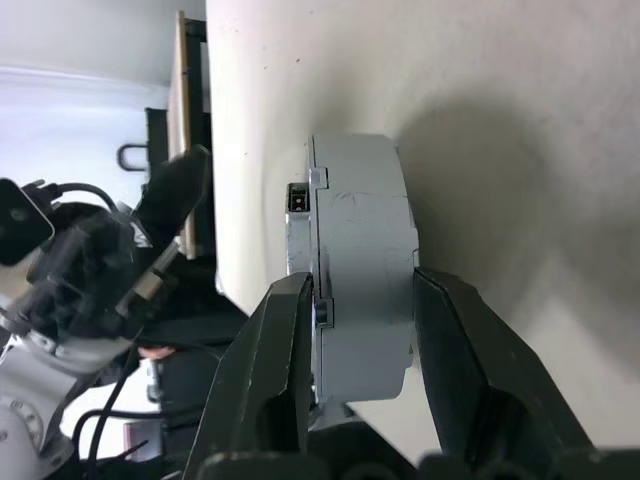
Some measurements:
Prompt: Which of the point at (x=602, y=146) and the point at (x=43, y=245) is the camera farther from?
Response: the point at (x=43, y=245)

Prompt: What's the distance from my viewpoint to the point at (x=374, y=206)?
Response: 3.9 inches

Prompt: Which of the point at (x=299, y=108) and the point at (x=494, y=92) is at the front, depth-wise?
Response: the point at (x=494, y=92)

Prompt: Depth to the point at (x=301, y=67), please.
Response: 9.4 inches

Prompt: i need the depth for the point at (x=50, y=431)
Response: 10.0 inches

